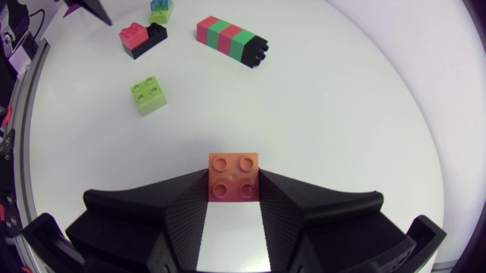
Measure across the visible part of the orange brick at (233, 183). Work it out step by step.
True size ≈ 3.2 cm
Endpoints: (233, 153), (233, 202)
Size in the image = 202 - 153 = 49 px
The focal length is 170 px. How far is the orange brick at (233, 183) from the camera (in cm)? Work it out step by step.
Distance from the camera = focal length × true size / size in the image = 170 × 3.2 / 49 = 11.1 cm
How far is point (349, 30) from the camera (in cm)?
35.9
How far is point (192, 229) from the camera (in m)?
0.06
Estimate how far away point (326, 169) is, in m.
0.18
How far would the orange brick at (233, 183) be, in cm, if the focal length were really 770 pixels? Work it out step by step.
Distance from the camera = focal length × true size / size in the image = 770 × 3.2 / 49 = 50.3 cm
